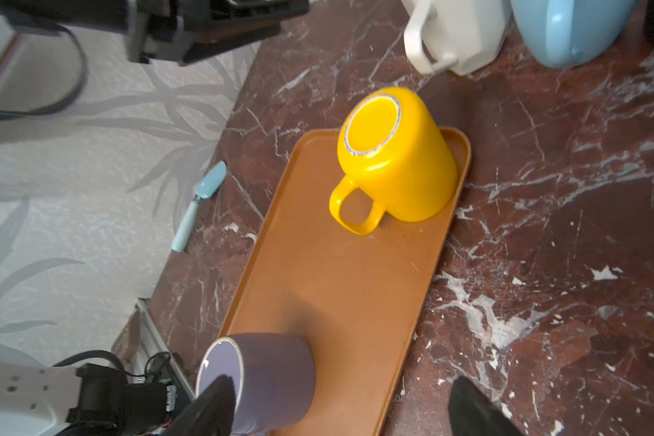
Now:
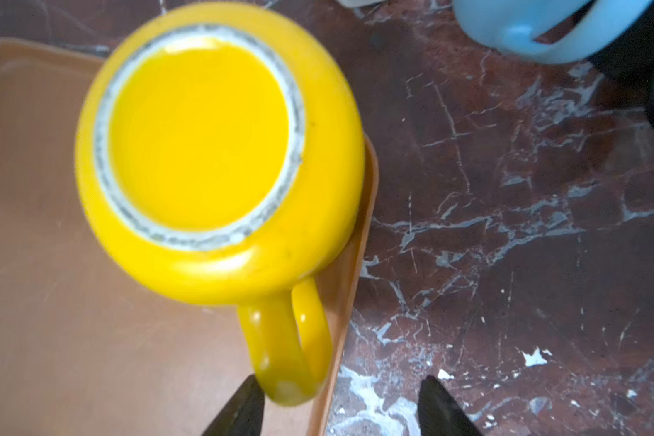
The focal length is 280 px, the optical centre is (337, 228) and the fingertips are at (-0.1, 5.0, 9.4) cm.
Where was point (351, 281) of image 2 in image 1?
[450, 216]
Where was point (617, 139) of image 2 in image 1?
out of view
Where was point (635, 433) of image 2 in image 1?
out of view
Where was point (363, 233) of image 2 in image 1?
[457, 189]
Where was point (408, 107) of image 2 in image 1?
[499, 117]
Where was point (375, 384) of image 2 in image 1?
[464, 284]
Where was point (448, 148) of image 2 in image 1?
[527, 135]
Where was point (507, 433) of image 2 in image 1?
[574, 331]
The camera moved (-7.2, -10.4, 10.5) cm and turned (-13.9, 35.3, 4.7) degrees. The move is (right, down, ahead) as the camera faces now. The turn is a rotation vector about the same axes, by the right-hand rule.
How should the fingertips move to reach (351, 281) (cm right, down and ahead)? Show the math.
In image 1: (450, 216)
Lens distortion: small
Without the rotation = (450, 216) rotated by (13.9, -35.3, -4.7) degrees = (267, 144)
Shift in y = 144 - 281 = -137 px
Pixels from centre = 144 - 228 = -84 px
Depth = (focal length * move down - pixels from centre * move ahead) / shift = (280 * (-10.4) - (-84) * 10.5) / (-137) = (-2912 - (-882)) / (-137) = -2030 / (-137) = 14.8 cm
Right of the camera ≈ 0.7 cm
Down from the camera ≈ 2.6 cm
Offset = (right, down, depth) - fingertips = (0.7, 2.6, 14.8) - (-0.1, 5.0, 9.4) = (0.8, -2.4, 5.4) cm
Between the fingers? no
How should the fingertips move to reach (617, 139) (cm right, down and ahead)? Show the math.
In image 1: out of view, so can't triangulate
Depth by eye ≈ 15.9 cm
Right of the camera ≈ 16.0 cm
Down from the camera ≈ -4.8 cm
Offset = (right, down, depth) - fingertips = (16.0, -4.8, 15.9) - (-0.1, 5.0, 9.4) = (16.1, -9.8, 6.5) cm
Between the fingers? no
